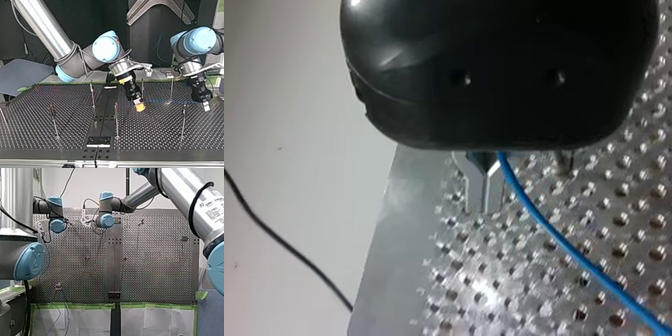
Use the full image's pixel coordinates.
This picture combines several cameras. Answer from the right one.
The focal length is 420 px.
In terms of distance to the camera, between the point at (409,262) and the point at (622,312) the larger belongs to the point at (409,262).
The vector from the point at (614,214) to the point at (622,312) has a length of 59 millimeters.
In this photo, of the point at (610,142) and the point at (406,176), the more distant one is the point at (406,176).
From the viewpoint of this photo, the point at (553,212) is 280 millimeters away.
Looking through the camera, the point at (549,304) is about 256 millimeters away.
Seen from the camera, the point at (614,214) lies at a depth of 265 millimeters.
